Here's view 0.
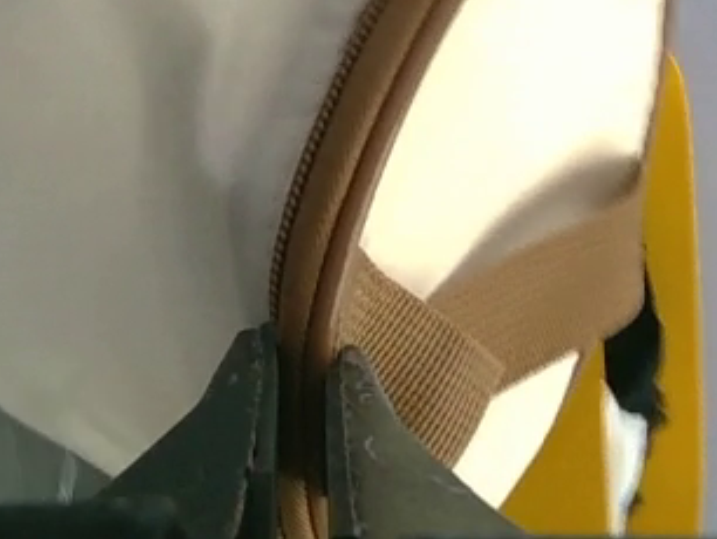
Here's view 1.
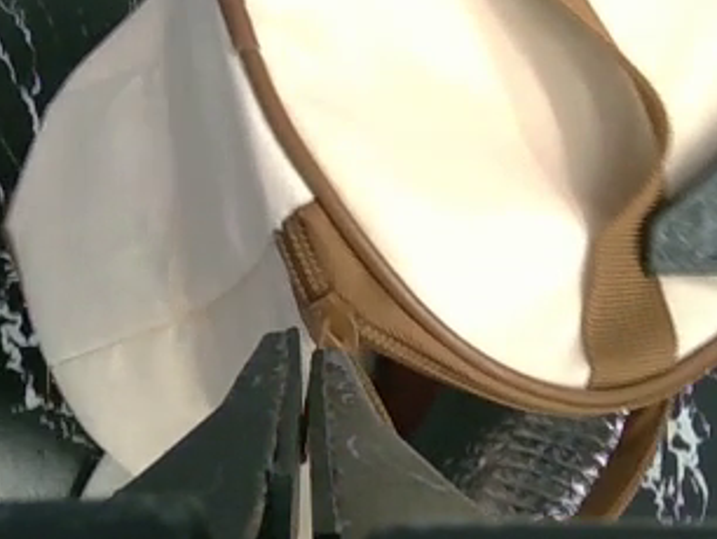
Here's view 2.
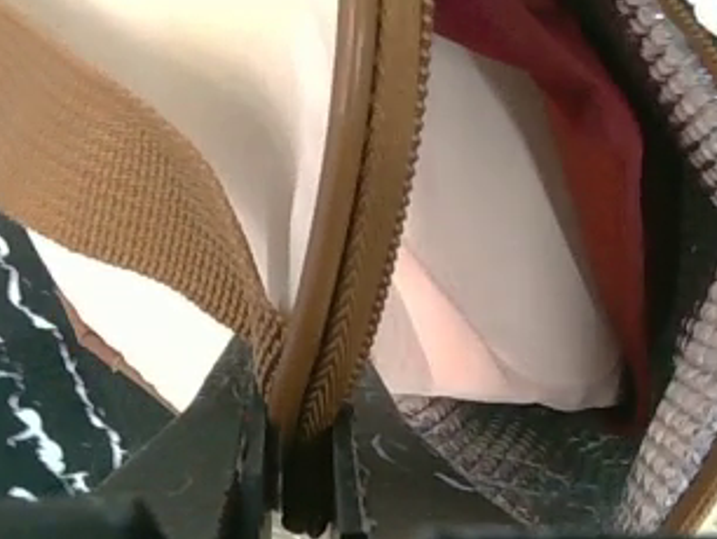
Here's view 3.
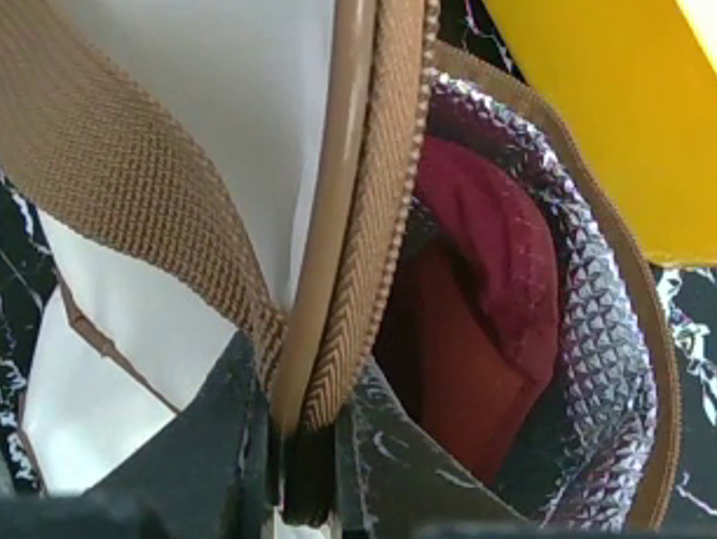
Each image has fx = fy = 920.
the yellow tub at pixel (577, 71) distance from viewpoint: 422 millimetres
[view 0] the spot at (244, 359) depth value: 122 millimetres
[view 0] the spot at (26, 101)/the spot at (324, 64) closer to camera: The spot at (324, 64)
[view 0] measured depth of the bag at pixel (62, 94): 154 millimetres
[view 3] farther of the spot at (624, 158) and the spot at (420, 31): The spot at (624, 158)
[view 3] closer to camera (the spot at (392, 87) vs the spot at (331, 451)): The spot at (392, 87)
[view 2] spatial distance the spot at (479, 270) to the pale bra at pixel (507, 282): 8 millimetres
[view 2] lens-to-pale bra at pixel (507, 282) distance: 222 millimetres
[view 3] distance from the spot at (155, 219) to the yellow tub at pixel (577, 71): 326 millimetres
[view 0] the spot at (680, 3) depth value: 666 millimetres
